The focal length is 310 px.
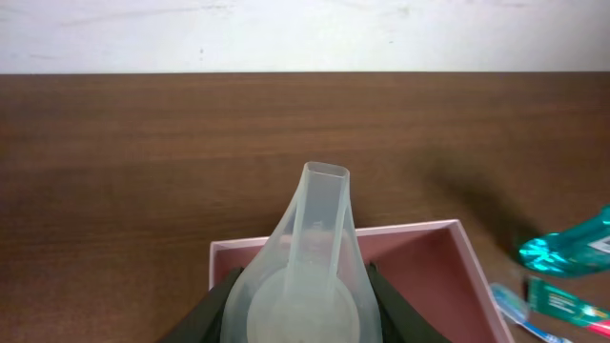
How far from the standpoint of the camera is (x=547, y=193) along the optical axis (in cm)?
39.6

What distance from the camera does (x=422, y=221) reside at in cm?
35.0

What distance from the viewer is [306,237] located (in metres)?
0.077

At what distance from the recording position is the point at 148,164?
1.129ft

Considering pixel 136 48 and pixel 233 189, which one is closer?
pixel 233 189

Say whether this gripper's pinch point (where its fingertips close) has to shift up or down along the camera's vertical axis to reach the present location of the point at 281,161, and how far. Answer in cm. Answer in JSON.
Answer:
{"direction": "up", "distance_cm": 4.7}

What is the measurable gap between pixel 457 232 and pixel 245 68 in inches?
13.70

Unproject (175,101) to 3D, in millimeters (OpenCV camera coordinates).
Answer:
(-169, -92, 400)

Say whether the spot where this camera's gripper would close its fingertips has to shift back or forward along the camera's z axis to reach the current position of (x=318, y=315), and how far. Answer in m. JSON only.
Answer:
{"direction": "back", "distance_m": 0.025}

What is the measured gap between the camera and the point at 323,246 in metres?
0.077

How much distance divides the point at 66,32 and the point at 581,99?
0.769 meters

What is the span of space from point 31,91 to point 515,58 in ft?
2.326

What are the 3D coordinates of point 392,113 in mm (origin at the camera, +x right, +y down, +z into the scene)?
(123, -83, 439)

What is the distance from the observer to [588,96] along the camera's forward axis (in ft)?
1.736

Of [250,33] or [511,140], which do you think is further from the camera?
[511,140]

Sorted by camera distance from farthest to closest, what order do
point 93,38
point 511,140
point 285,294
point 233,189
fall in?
1. point 511,140
2. point 93,38
3. point 233,189
4. point 285,294

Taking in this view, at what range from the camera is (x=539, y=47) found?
0.502 meters

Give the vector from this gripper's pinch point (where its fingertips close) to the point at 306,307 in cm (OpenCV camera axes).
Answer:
(0.1, -0.3, -2.5)

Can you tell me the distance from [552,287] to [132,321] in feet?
1.321

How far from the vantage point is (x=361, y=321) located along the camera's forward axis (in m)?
0.072

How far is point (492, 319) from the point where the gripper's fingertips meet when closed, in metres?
0.188

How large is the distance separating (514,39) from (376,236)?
1.453ft

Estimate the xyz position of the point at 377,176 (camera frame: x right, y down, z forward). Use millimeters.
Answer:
(87, 5, 375)

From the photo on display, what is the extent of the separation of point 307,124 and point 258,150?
77mm

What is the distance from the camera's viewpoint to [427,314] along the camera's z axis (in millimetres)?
276

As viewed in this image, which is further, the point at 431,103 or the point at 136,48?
the point at 431,103

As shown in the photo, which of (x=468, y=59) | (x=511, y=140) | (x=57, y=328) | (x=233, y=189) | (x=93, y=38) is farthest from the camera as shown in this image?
(x=468, y=59)
